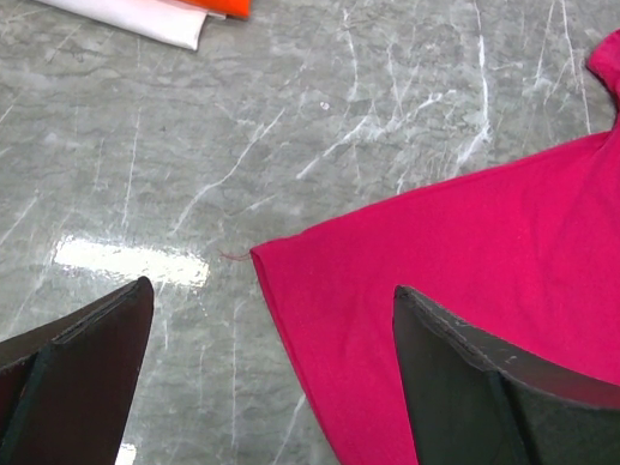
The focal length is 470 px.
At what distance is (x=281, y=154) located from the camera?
363 mm

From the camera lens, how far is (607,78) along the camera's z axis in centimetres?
45.6

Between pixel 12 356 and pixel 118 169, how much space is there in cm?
26.8

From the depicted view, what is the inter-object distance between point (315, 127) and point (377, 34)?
0.108 metres

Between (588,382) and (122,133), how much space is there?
1.078ft

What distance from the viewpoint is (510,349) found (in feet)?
0.312

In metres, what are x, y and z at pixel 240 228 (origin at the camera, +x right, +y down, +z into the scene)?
(-0.051, -0.003, 0.343)

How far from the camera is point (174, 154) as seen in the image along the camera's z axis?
341mm

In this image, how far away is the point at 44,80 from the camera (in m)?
0.327

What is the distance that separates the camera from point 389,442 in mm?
336

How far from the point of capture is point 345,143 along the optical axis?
1.244ft

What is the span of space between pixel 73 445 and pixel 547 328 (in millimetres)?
382

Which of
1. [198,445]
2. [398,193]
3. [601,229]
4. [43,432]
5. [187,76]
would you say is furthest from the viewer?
[601,229]

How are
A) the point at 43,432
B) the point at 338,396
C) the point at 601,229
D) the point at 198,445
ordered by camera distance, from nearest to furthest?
the point at 43,432
the point at 198,445
the point at 338,396
the point at 601,229

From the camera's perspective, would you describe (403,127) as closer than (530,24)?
Yes

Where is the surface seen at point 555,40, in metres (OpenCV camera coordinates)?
(0.235, -0.185, 0.459)

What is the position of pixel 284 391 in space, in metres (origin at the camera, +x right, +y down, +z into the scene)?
(-0.018, 0.112, 0.329)

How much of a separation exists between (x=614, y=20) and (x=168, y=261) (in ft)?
1.621

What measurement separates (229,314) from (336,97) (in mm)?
193

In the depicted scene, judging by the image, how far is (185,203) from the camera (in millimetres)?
336

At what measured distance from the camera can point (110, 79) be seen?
1.114 feet

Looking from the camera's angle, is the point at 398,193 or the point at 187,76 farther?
the point at 398,193

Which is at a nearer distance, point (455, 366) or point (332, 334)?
point (455, 366)
